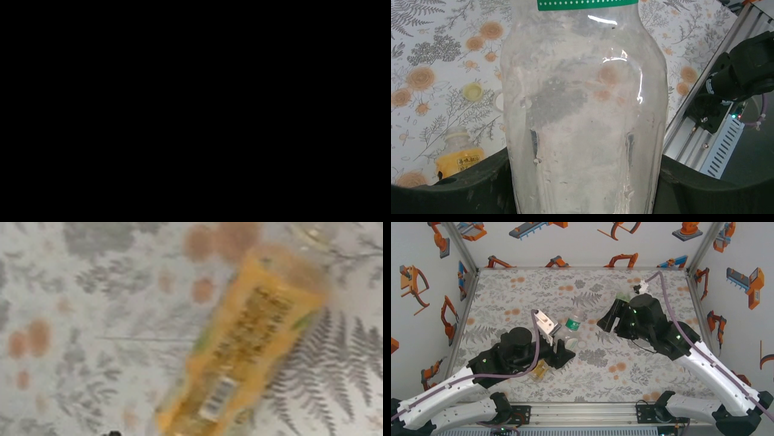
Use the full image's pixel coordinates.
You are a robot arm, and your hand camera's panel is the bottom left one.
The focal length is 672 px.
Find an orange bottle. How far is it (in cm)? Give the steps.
Location: (239, 351)
Opposite edges: (211, 318), (283, 359)
Size in pixels = sqrt((283 - 211)**2 + (359 - 318)**2) = 83 px
Real size ~ 5.7 cm
Distance from the camera = focal length * real size / size in pixels = 672 * 5.7 / 83 = 46.1 cm
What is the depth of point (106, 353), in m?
0.624
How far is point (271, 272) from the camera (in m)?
0.431
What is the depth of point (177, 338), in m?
0.567
